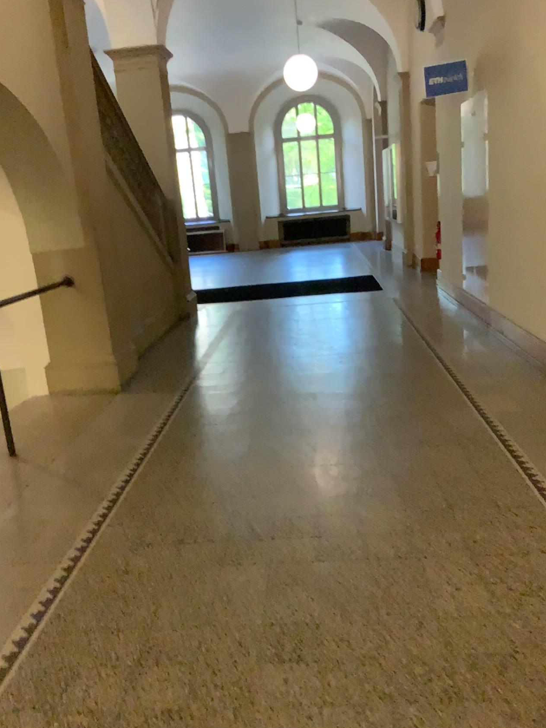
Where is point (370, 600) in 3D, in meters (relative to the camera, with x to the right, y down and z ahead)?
(0.35, 0.85, 2.51)

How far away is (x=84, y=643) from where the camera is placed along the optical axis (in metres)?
2.39

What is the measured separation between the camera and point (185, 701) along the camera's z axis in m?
2.08

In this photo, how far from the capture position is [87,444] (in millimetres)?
4412

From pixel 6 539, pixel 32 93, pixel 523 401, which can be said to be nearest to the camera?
pixel 6 539

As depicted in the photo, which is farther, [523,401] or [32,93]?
[32,93]

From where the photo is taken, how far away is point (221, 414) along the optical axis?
4735 millimetres

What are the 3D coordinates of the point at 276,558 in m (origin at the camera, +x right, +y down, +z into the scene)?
(0.01, 0.80, 2.86)

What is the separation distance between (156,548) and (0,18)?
10.8 ft

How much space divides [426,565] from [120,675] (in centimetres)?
120

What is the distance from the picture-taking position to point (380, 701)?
2016mm

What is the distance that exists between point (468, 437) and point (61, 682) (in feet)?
8.35

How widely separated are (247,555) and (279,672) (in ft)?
2.47

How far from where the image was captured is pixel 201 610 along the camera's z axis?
8.32 ft

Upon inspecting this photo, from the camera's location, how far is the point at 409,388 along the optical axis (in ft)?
16.0

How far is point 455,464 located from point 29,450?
2.60 metres

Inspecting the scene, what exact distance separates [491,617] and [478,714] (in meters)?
0.46

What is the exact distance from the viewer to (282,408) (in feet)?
15.6

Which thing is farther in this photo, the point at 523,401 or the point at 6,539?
the point at 523,401

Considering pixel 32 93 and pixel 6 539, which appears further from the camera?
pixel 32 93

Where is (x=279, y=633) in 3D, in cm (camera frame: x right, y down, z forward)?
(2, 91, 237)

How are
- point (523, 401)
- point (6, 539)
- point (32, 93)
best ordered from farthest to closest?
point (32, 93) → point (523, 401) → point (6, 539)

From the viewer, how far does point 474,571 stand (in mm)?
2624
